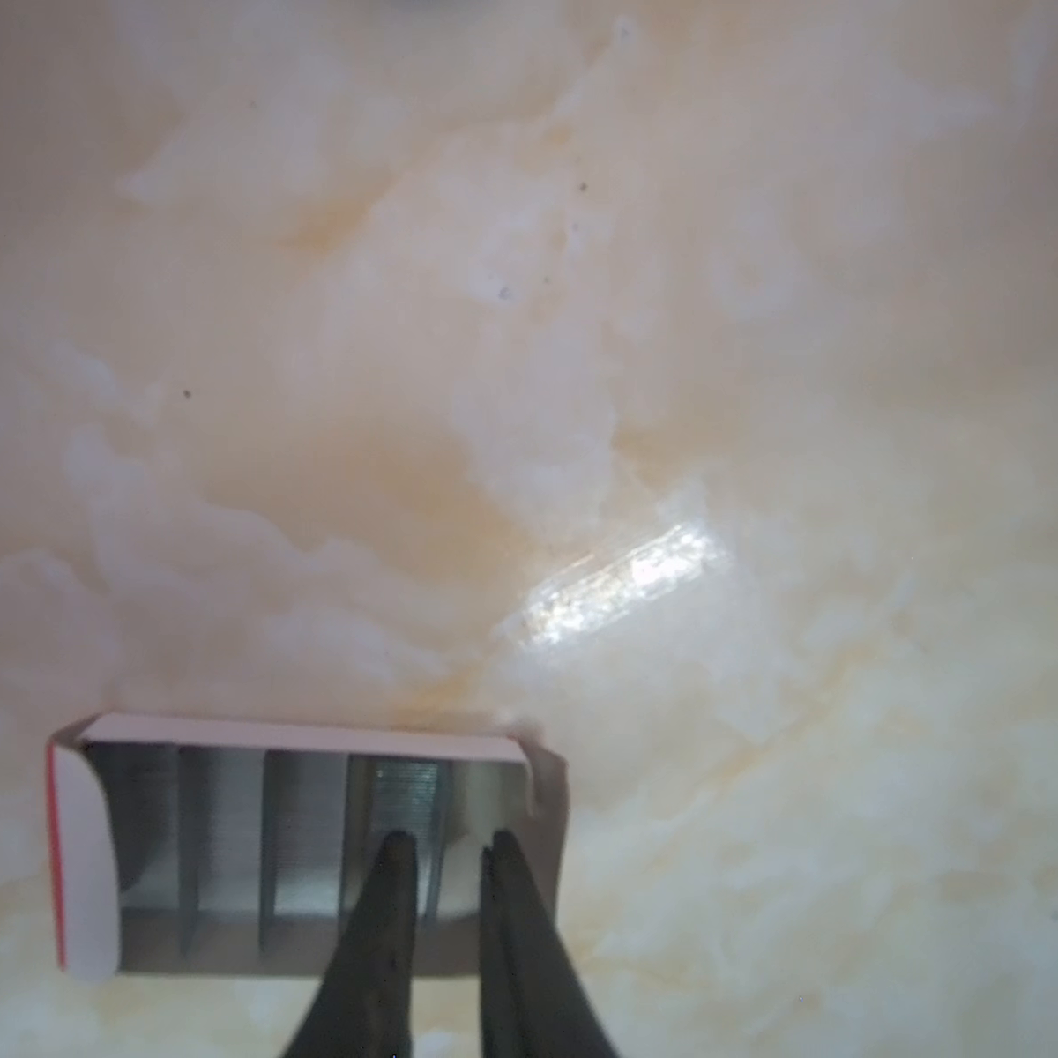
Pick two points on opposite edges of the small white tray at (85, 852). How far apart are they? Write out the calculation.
Actual size ≈ 8.0 cm
Edge pixels: (50, 848), (562, 840)
Size in pixels = √((562 − 50)² + (848 − 840)²) = 512 px
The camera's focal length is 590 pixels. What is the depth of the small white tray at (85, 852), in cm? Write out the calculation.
Depth = focal length × actual size ÷ size in pixels = 590 × 8.0 ÷ 512 = 9.2 cm
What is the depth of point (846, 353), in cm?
9.4
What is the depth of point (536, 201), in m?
0.09
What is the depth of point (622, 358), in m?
0.09
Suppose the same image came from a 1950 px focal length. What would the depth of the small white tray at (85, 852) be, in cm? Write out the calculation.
Depth = focal length × actual size ÷ size in pixels = 1950 × 8.0 ÷ 512 = 30.5 cm
